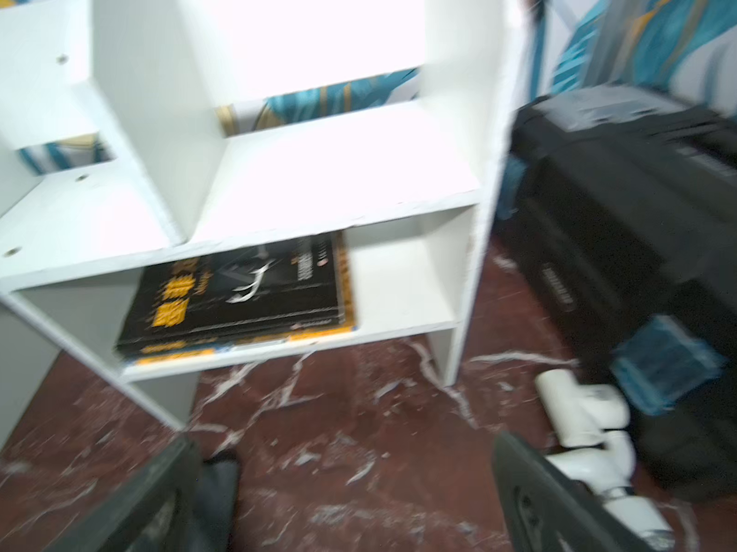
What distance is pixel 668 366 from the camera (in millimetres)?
258

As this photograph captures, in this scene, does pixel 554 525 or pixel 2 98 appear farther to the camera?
pixel 2 98

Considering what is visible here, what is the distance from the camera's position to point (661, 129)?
0.356 metres

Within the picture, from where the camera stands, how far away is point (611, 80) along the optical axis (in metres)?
0.523

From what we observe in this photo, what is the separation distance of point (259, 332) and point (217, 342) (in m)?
0.040

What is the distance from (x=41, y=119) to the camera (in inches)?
9.32

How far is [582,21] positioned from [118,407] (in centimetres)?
84.3

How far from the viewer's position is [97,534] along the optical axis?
0.176 ft

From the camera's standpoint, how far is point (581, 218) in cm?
33.3

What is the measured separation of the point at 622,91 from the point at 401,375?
441mm

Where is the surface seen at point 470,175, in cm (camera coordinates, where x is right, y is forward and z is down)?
(6.5, 20.5, -6.0)

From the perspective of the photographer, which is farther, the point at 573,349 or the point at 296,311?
the point at 573,349

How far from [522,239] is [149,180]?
0.433 meters

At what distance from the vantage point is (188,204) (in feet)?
0.621

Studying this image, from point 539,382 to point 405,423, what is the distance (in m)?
0.150

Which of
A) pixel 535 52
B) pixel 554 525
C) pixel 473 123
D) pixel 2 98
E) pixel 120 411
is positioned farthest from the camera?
pixel 535 52

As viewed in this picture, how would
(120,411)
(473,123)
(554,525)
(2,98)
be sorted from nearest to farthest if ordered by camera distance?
(554,525) → (473,123) → (2,98) → (120,411)

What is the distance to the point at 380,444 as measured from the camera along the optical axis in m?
0.338

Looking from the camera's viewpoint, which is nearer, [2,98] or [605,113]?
[2,98]

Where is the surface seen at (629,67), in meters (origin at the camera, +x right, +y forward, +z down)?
(0.392, 0.499, -0.295)

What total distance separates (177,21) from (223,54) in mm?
34

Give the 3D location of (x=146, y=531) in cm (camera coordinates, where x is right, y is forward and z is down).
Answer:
(-5.1, 6.8, 5.5)

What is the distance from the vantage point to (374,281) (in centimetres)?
32.7
